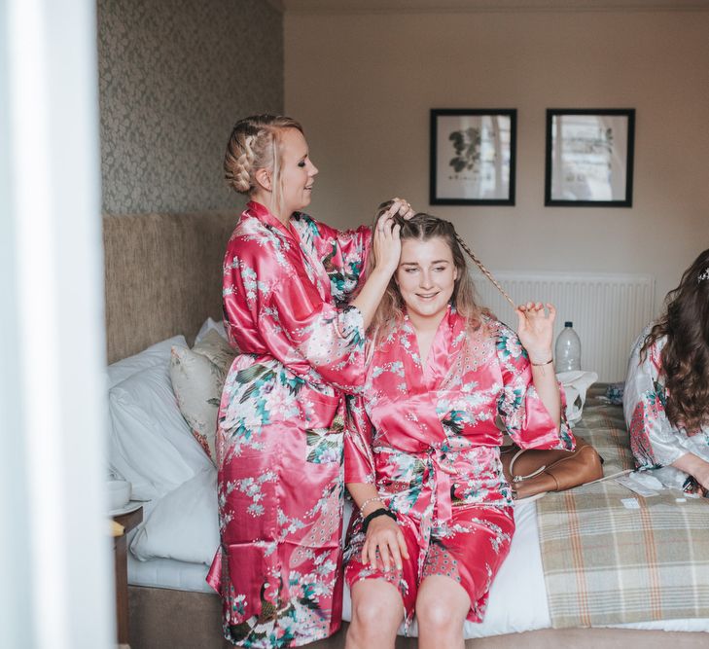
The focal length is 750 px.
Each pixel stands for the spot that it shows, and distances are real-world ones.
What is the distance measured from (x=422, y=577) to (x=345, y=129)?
12.6 feet

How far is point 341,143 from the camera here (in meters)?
4.98

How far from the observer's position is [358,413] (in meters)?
1.81

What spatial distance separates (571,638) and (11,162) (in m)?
1.63

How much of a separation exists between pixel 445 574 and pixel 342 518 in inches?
12.2

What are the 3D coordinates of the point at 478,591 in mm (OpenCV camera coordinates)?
(258, 556, 1571)

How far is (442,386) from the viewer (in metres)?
1.83

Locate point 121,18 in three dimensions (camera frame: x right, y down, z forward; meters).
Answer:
(-0.78, -1.02, 2.51)

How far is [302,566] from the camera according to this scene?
166 cm

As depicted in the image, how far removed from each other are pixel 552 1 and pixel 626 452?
3.29 m

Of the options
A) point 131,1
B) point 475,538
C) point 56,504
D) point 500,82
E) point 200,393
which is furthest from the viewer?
point 500,82

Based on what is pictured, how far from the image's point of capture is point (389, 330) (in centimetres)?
192

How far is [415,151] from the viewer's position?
4930 millimetres

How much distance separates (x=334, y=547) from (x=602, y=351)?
365cm

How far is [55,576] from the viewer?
16.6 inches

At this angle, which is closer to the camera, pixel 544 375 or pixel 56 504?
pixel 56 504

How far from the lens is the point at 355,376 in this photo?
171 cm

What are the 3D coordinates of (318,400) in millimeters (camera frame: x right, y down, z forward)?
(-82, 172, 1709)

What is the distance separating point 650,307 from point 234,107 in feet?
9.45

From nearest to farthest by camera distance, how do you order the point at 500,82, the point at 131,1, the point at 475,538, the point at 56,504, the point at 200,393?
1. the point at 56,504
2. the point at 475,538
3. the point at 200,393
4. the point at 131,1
5. the point at 500,82

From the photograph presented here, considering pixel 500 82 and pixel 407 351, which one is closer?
pixel 407 351

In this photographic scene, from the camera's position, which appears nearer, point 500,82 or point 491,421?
point 491,421

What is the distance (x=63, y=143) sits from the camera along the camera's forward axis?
1.36ft
